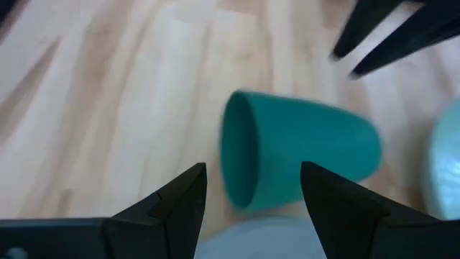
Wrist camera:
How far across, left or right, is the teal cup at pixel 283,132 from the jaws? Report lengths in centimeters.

1.8 right

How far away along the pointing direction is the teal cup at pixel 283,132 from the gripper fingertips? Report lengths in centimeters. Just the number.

2.6

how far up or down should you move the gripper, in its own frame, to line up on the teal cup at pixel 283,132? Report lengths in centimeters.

1.1 up

